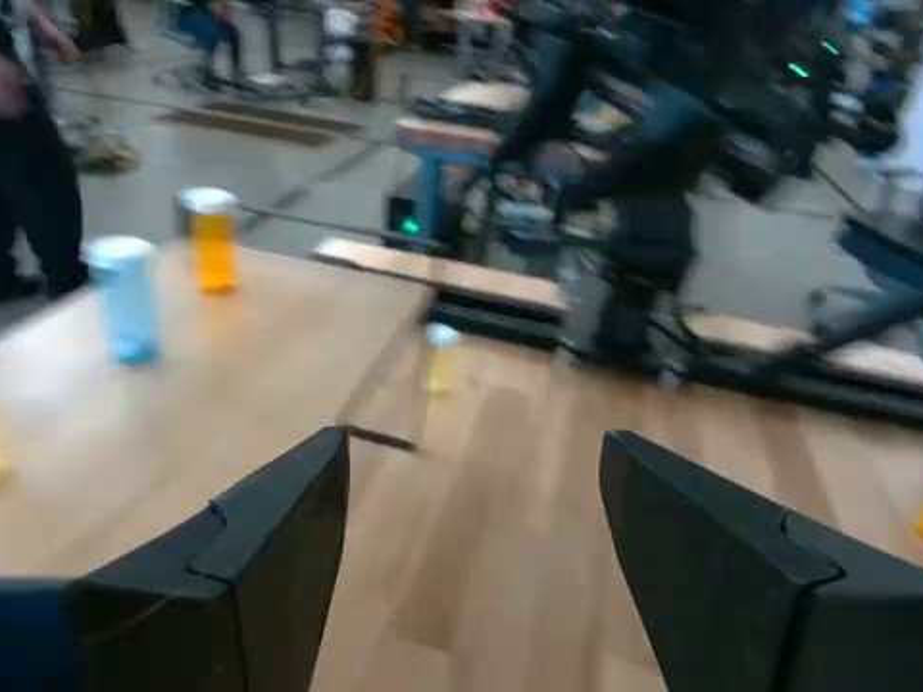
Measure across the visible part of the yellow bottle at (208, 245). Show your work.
True size ~ 6.4 cm
Opposite edges: (208, 189), (208, 291)
Apparent size = 291 - 189 = 102 px
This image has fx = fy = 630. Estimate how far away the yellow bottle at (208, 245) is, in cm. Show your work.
Distance from the camera = focal length * true size / apparent size = 630 * 6.4 / 102 = 39.5 cm
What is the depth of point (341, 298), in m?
0.409
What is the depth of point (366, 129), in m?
4.755
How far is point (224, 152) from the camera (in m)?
4.030
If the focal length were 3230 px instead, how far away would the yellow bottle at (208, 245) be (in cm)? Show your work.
Distance from the camera = focal length * true size / apparent size = 3230 * 6.4 / 102 = 202.7 cm
